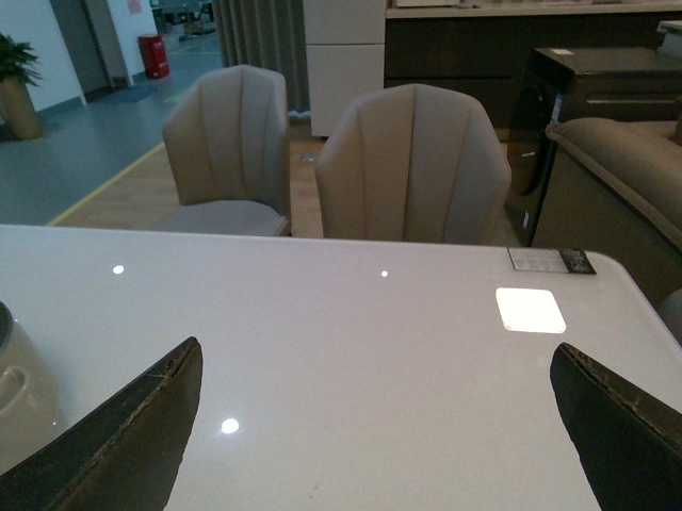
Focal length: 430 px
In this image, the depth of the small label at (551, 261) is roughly 76.5 centimeters.
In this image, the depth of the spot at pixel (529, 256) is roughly 78.2 centimeters.
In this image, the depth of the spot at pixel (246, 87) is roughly 128.4 centimeters.
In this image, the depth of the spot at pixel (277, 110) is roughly 125.8 centimeters.
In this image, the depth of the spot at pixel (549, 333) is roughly 61.1 centimeters.
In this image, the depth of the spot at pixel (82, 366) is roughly 56.0 centimeters.
